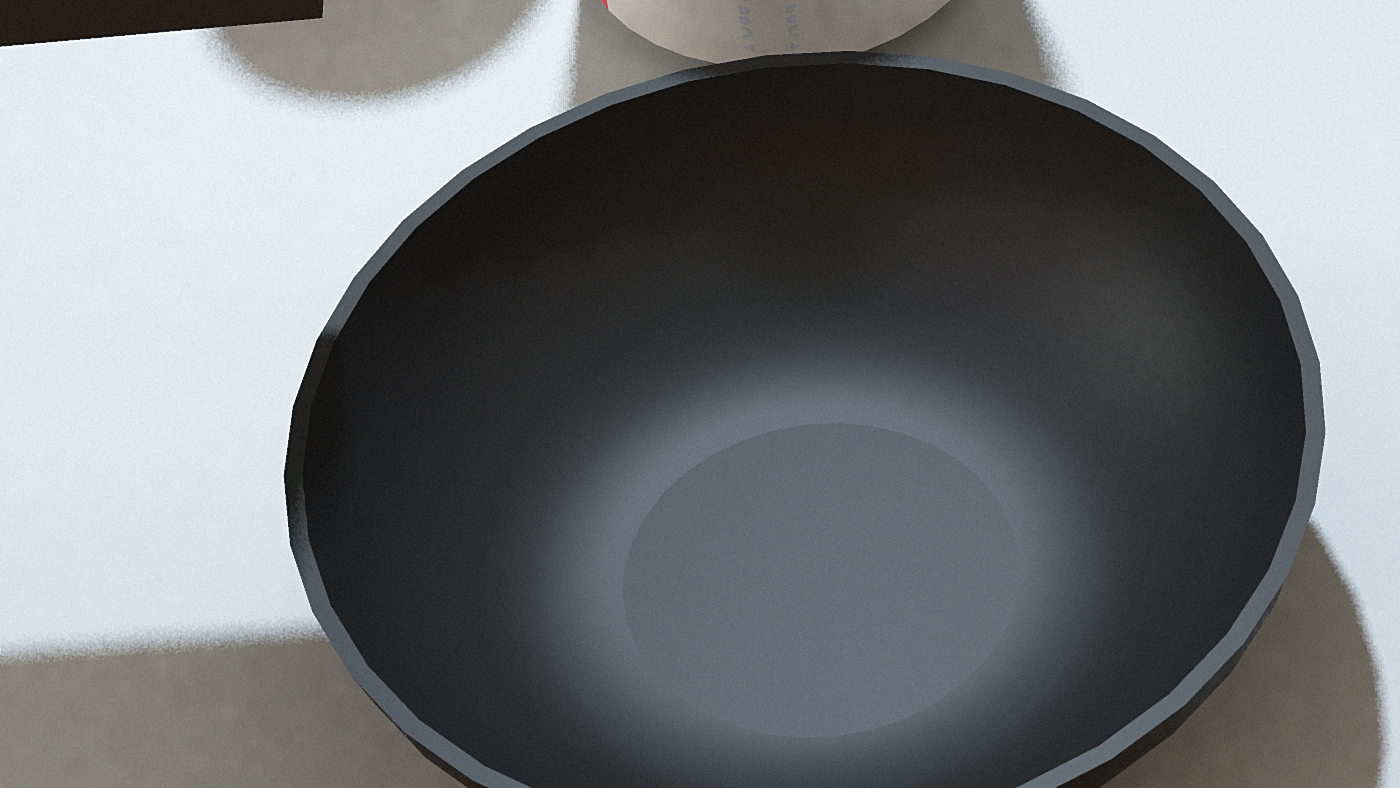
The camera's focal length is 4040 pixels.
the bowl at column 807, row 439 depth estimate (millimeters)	687
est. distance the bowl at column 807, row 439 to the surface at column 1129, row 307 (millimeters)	59
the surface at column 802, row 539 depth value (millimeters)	673
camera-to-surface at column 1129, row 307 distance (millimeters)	676
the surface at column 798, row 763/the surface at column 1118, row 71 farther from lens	surface at column 1118, row 71
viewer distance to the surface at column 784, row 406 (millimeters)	692
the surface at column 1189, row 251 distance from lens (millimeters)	666
